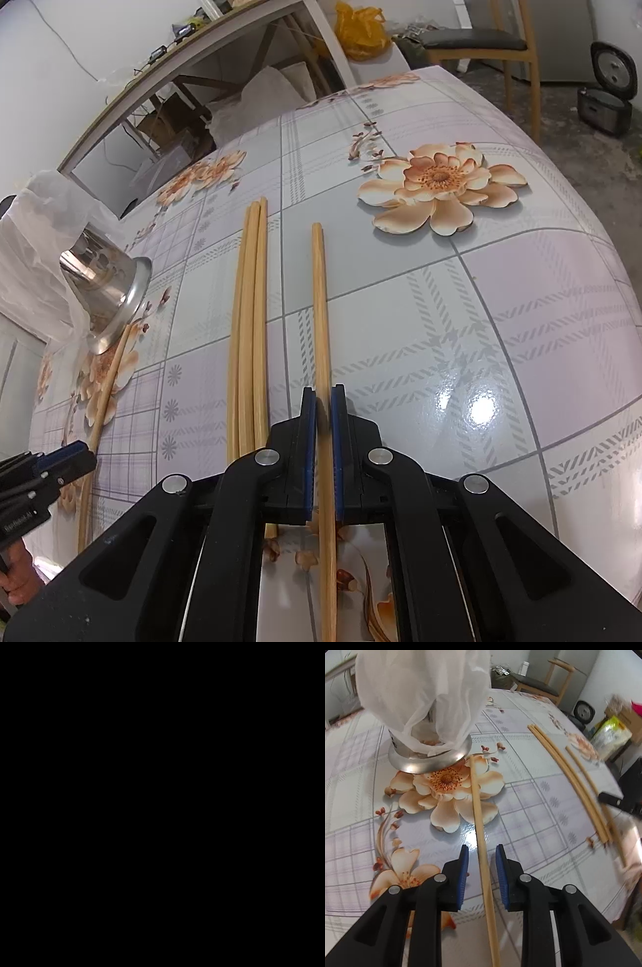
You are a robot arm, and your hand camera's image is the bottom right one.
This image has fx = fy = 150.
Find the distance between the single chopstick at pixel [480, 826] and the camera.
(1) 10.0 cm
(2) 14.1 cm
(2) 14.1 cm
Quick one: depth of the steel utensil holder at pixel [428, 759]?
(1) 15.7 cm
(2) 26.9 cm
(1) 15.7 cm
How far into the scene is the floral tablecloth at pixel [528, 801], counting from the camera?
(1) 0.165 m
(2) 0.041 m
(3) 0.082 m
(1) 0.165 m
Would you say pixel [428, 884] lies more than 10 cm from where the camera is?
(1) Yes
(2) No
(2) No
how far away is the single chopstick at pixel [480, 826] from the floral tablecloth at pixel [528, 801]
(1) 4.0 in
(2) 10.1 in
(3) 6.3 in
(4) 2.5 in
(4) 2.5 in
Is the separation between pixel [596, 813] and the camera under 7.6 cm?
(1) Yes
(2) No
(2) No
